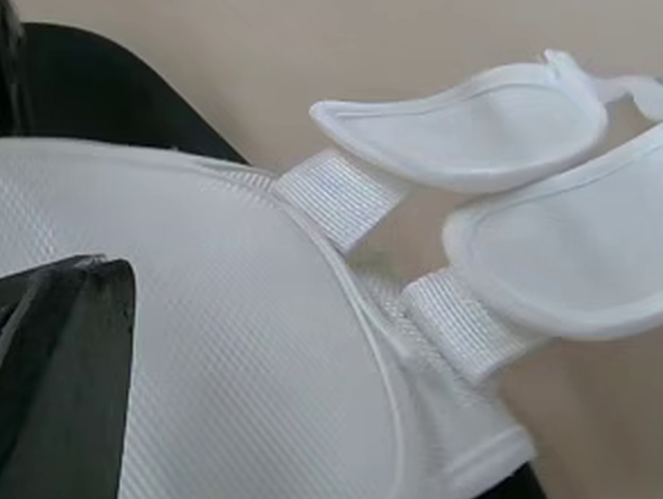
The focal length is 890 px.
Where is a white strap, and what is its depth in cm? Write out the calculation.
Position in the image: (348, 197)
Edge pixels: (307, 159), (378, 222)
Span in the image = √((378 − 307)² + (222 − 159)²) = 95 px
Physical span ≈ 2.3 cm
Distance = focal length × physical span / span in the image = 890 × 2.3 / 95 = 21.5 cm
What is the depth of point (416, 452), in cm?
14.8
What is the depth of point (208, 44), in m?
0.303
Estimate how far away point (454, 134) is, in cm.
21.2
